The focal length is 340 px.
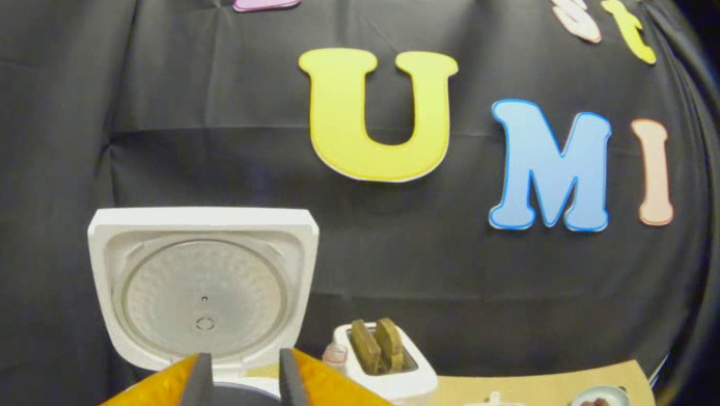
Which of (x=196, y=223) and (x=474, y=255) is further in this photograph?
(x=474, y=255)

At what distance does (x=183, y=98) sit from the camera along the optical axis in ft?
2.346

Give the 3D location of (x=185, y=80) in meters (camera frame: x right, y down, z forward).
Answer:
(-0.430, -0.373, 0.719)

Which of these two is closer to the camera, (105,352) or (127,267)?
(127,267)

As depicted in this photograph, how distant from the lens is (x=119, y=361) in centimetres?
65.6

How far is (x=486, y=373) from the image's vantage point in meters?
0.724

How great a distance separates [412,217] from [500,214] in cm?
20.9

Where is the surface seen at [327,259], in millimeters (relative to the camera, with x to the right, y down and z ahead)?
(-70, 143, 738)

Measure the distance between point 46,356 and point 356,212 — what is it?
0.857 metres

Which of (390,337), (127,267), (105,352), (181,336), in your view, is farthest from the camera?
(105,352)

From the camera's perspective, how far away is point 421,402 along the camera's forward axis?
1.314ft

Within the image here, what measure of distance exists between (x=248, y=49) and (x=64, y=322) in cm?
92.5

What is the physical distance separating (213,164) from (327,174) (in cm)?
27.5

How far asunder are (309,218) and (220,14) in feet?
2.534

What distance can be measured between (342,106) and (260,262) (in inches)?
18.75

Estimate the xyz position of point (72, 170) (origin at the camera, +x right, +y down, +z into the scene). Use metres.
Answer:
(-0.669, -0.094, 0.562)

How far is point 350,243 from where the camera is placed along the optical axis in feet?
2.412

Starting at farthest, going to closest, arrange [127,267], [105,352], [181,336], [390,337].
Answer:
[105,352] → [390,337] → [181,336] → [127,267]

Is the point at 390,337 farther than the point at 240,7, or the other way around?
the point at 240,7

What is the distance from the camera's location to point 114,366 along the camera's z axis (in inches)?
25.07

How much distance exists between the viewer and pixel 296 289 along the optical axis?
390 mm

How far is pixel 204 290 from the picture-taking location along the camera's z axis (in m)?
0.347

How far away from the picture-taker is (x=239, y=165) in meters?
0.722
